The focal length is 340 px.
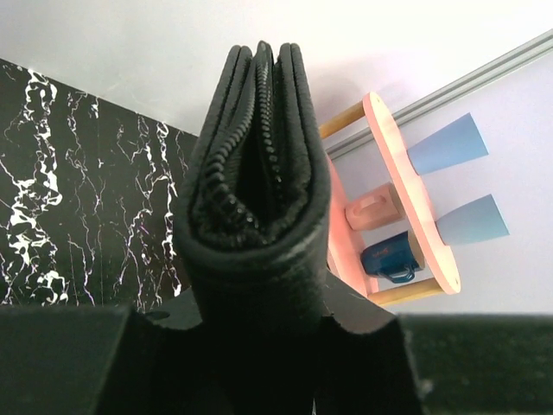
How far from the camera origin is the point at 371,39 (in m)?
0.592

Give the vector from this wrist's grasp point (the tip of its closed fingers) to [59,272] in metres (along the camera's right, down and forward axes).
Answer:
(-0.281, 0.061, 0.283)

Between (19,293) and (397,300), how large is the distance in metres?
0.593

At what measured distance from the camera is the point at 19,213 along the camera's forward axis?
1.382 ft

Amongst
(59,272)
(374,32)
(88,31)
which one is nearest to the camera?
(59,272)

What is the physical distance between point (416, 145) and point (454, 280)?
272mm

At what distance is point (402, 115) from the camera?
0.827 meters

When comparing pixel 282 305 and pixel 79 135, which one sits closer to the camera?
pixel 282 305

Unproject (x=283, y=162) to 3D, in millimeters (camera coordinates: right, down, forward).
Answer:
(1, -10, 71)

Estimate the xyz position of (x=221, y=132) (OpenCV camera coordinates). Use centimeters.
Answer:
(-1.2, -1.7, 7.3)

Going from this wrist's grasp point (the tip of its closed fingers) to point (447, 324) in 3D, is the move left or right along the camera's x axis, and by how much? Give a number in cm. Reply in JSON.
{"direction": "right", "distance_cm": 1.9}

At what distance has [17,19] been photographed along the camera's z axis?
1.416 ft

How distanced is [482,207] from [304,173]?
0.632 metres

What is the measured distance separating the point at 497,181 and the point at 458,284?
0.826 ft

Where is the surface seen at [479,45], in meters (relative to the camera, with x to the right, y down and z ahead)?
(0.407, -0.332, 0.670)

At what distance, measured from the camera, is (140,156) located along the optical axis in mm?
607

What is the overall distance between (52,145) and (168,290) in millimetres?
280

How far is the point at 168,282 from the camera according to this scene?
0.557 meters

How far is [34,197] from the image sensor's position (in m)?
0.443

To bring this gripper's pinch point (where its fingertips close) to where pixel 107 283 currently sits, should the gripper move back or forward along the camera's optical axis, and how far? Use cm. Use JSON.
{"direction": "forward", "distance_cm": 32.8}

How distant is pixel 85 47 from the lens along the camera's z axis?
0.489m

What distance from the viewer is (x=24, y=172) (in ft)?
1.456

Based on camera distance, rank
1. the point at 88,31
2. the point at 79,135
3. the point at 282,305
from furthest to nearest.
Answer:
the point at 79,135 > the point at 88,31 > the point at 282,305

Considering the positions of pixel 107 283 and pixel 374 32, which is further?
pixel 374 32

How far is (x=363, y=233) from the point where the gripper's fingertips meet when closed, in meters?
0.672

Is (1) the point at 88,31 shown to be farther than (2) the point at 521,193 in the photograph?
No

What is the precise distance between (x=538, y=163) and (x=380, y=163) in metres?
0.326
